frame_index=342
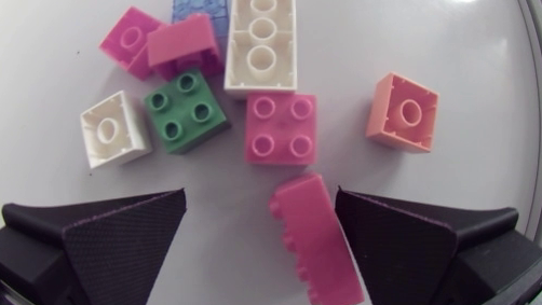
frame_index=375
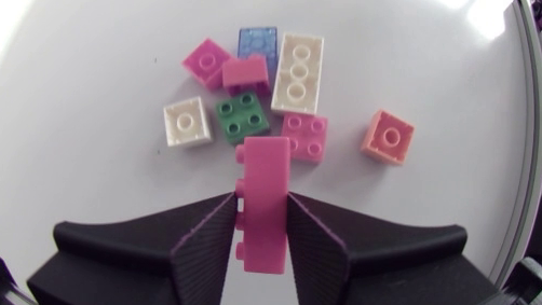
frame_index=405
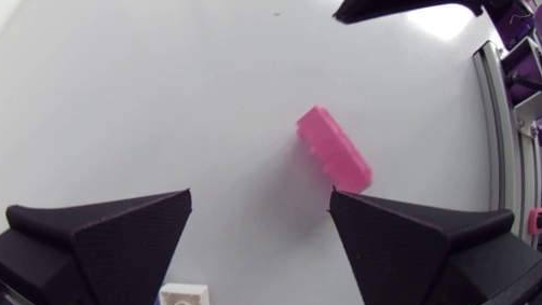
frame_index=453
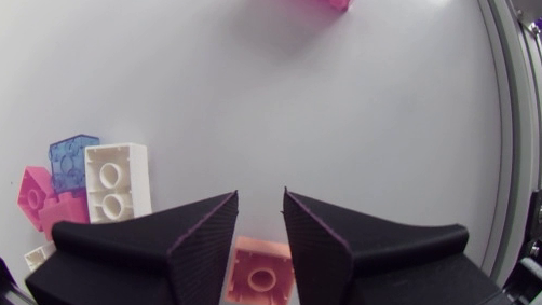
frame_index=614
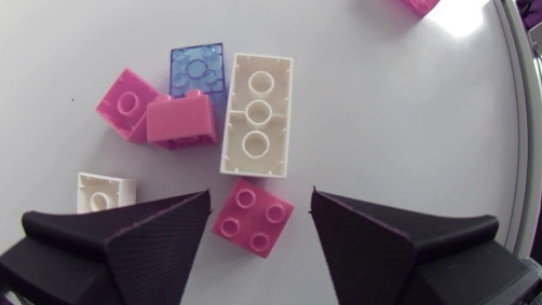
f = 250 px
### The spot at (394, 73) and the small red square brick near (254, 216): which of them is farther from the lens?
The spot at (394, 73)

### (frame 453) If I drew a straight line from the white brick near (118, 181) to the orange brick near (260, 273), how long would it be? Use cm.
8.3 centimetres

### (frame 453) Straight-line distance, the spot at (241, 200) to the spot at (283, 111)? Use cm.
5.3 centimetres

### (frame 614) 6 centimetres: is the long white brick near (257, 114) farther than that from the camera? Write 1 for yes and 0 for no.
1

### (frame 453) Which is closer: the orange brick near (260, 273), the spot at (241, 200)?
The orange brick near (260, 273)

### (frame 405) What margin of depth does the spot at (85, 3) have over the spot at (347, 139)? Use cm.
6.9 centimetres

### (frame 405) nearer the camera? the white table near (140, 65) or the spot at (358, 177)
The spot at (358, 177)

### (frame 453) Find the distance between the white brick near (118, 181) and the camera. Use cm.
10.5 centimetres

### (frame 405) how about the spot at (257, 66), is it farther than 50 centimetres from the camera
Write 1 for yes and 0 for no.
0

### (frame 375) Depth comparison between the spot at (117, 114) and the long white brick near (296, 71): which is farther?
The spot at (117, 114)

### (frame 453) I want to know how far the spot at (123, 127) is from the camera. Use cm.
12.7 centimetres

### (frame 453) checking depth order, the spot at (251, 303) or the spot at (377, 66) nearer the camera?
The spot at (251, 303)

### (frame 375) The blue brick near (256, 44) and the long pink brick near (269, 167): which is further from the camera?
The blue brick

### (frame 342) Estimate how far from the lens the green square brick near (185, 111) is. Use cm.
10.6 centimetres

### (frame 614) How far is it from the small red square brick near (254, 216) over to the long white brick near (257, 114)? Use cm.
5.0 centimetres

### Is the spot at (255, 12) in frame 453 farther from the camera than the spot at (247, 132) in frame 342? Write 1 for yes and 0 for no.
1

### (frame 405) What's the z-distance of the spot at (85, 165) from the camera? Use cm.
17.8 centimetres

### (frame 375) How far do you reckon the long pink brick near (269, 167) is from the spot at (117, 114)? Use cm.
17.7 centimetres

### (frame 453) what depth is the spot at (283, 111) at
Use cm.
13.3 centimetres

